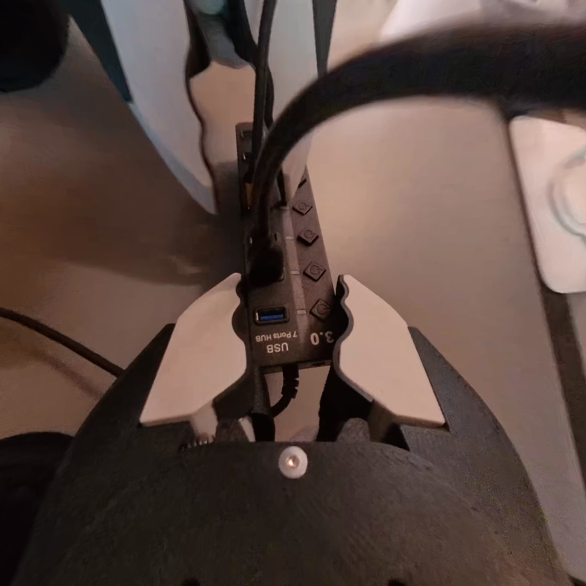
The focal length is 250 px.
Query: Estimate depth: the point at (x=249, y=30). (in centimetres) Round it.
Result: 10 cm.
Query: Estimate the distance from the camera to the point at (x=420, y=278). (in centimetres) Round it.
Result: 24 cm.
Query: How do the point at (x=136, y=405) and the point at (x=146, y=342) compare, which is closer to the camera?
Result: The point at (x=136, y=405).
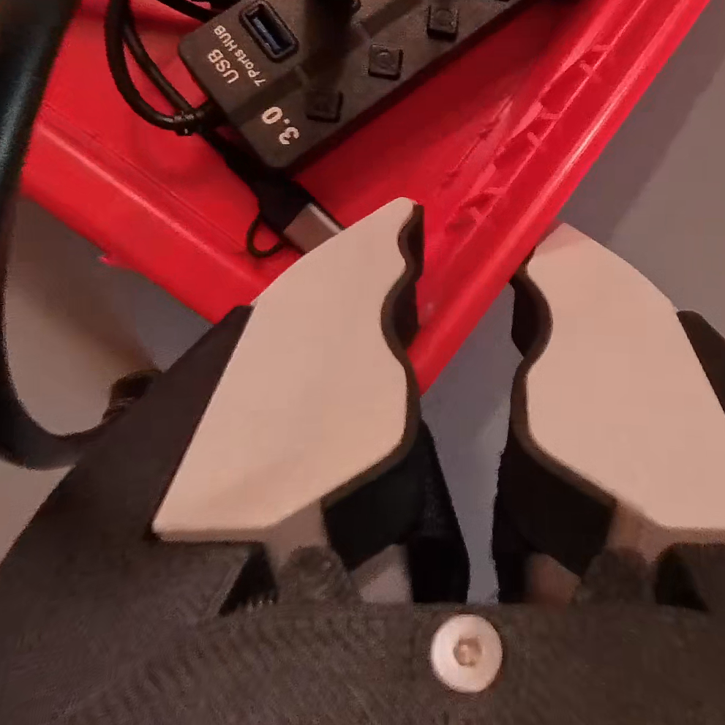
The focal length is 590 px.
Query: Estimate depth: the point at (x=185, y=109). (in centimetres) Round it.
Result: 18 cm.
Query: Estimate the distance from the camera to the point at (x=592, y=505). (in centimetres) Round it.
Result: 7 cm.
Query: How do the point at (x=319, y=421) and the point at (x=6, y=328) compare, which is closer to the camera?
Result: The point at (x=319, y=421).
